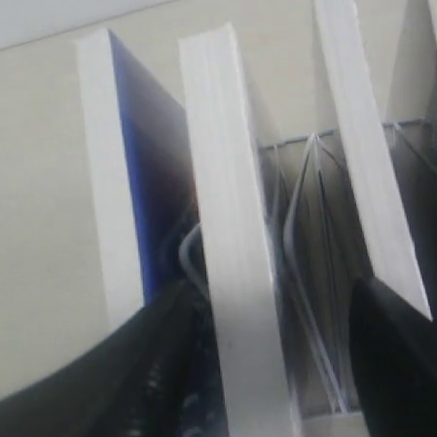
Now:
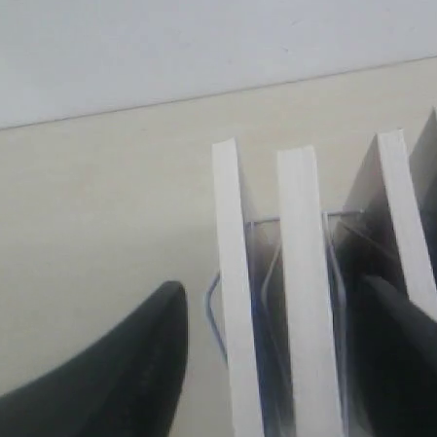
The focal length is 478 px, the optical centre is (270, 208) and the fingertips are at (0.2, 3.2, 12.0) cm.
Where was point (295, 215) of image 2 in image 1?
[210, 137]
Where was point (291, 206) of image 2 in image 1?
[202, 123]
